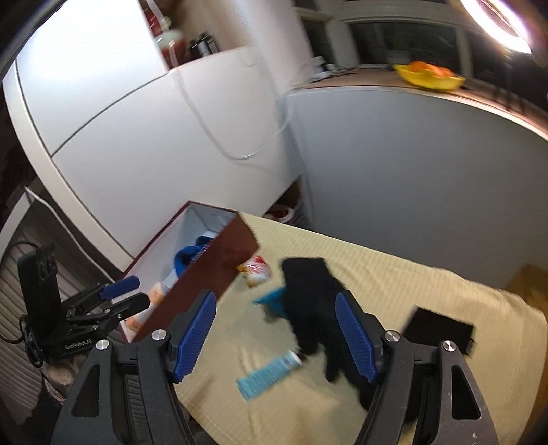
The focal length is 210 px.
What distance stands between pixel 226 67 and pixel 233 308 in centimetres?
58.0

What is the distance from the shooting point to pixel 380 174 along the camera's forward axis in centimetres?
58.7

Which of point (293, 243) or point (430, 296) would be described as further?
point (293, 243)

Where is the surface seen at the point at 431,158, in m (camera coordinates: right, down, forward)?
(0.423, -0.216, 0.433)

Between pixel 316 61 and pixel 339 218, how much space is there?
70.3 cm

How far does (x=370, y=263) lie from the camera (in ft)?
1.06

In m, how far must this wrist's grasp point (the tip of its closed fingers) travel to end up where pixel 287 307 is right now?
0.15

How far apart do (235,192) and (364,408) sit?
0.57 m

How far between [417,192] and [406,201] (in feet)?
0.19

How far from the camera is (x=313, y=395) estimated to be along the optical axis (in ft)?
0.72

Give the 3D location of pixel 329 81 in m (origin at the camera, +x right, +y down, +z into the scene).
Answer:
(0.191, -0.555, 0.583)

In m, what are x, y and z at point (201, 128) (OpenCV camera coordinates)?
(-0.178, -0.263, 0.440)

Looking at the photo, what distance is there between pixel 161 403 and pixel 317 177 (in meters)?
0.80

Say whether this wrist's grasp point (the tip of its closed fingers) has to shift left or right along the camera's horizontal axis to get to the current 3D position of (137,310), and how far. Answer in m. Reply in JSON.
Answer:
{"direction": "left", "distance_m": 0.137}

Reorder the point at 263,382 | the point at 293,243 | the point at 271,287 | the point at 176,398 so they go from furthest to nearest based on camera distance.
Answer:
the point at 293,243, the point at 271,287, the point at 263,382, the point at 176,398

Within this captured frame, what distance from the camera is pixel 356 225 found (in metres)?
0.82

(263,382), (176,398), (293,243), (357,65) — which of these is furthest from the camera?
(357,65)

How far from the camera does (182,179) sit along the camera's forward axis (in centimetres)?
45.1

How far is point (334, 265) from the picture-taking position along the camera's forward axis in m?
0.35

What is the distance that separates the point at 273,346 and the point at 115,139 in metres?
0.47

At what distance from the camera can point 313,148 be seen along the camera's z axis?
2.222 feet

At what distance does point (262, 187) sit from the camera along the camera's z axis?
66.3 cm

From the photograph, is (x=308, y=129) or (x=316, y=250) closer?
(x=316, y=250)

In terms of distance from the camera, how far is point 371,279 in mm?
305

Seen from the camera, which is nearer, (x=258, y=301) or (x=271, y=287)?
(x=258, y=301)

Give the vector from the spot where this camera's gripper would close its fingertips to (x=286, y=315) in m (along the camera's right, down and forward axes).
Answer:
(0.014, 0.069, 0.144)

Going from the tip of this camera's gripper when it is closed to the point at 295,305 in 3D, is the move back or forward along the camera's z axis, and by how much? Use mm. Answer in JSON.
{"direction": "forward", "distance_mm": 137}
